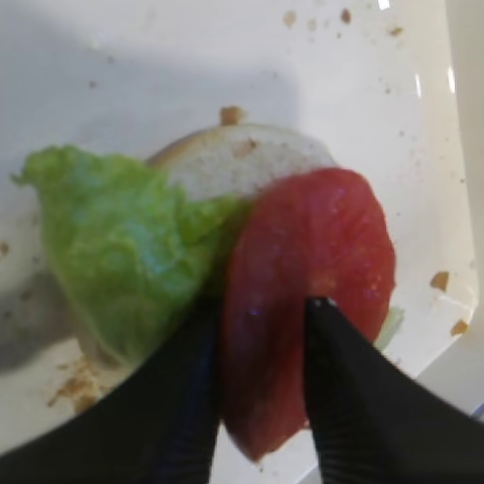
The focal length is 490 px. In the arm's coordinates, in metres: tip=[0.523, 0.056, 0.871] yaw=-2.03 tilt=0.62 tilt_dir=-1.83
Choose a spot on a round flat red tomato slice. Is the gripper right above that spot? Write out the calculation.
Round flat red tomato slice: pixel (306, 286)
Spot straight below the gripper: (266, 332)
Offset right in the image: about 0.010 m
Offset up in the image: about 0.011 m
Image right, in the arm's axes = (cos(yaw), sin(yaw)) = (cos(-2.03), sin(-2.03)) = (-0.443, -0.896)
Image up, in the arm's axes = (-sin(yaw), cos(yaw)) = (0.896, -0.443)
Move = offset right * image right + offset up * image up = 0.010 * (-0.443, -0.896) + 0.011 * (0.896, -0.443) = (0.005, -0.014) m
Goal = tip + move = (0.523, 0.056) + (0.005, -0.014) = (0.528, 0.042) m
Distance to move = sqrt(0.005^2 + (-0.014)^2) = 0.015 m
Lined up (within 0.02 m)? 0.015 < 0.02, so yes
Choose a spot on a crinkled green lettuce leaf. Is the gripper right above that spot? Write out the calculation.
Crinkled green lettuce leaf: pixel (116, 246)
Spot straight below the gripper: (266, 332)
Offset right in the image: about -0.033 m
Offset up in the image: about 0.027 m
Image right, in the arm's axes = (cos(yaw), sin(yaw)) = (cos(-2.03), sin(-2.03)) = (-0.443, -0.896)
Image up, in the arm's axes = (-sin(yaw), cos(yaw)) = (0.896, -0.443)
Move = offset right * image right + offset up * image up = -0.033 * (-0.443, -0.896) + 0.027 * (0.896, -0.443) = (0.039, 0.018) m
Goal = tip + move = (0.523, 0.056) + (0.039, 0.018) = (0.562, 0.074) m
Distance to move = sqrt(0.039^2 + 0.018^2) = 0.043 m
Lined up (within 0.02 m)? 0.043 >= 0.02, so no
